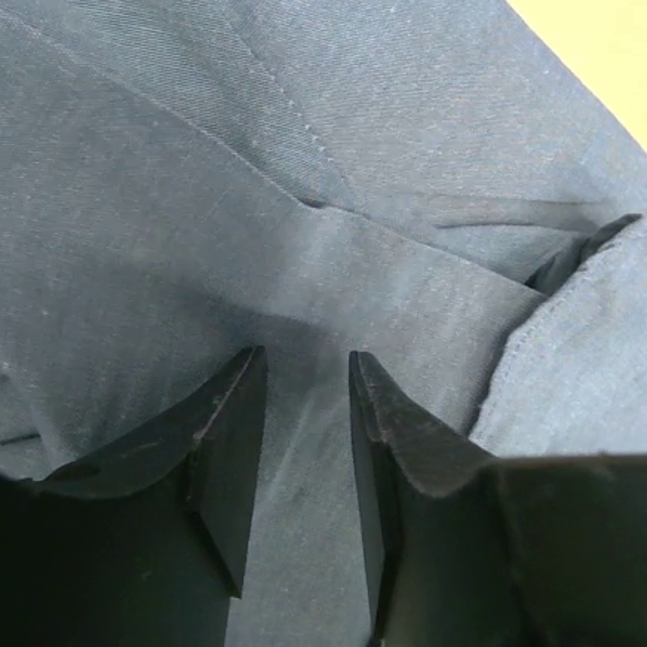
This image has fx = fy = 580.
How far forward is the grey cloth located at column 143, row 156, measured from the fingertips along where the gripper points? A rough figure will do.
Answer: approx. 2 centimetres
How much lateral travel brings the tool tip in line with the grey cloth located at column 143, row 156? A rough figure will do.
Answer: left by 3 centimetres
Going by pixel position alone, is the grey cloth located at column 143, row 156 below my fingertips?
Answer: no
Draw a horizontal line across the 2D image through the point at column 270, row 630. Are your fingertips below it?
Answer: no
